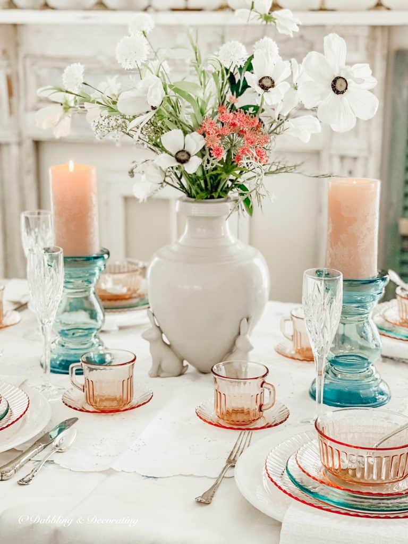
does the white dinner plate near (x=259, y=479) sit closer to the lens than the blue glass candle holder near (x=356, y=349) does yep
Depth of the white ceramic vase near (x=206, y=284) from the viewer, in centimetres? About 177 cm.
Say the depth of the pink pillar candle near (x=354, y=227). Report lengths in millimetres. 1744 mm or so.
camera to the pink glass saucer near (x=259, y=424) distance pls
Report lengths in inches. Close to 64 in.
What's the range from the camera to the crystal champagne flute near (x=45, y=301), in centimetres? That's 172 cm.
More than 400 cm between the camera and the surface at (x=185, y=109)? nope
